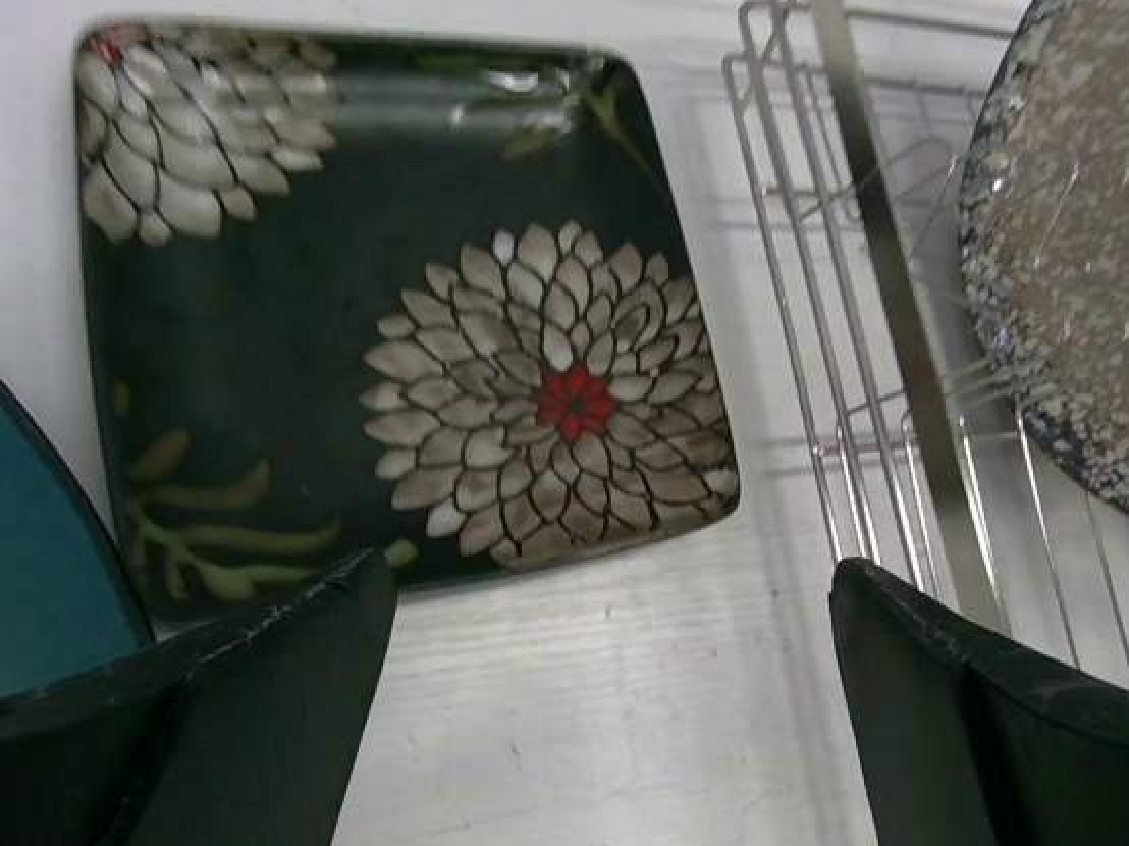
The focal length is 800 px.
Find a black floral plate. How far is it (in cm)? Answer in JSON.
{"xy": [396, 312], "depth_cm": 27.3}
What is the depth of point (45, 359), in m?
0.241
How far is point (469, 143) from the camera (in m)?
0.294
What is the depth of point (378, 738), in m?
0.248
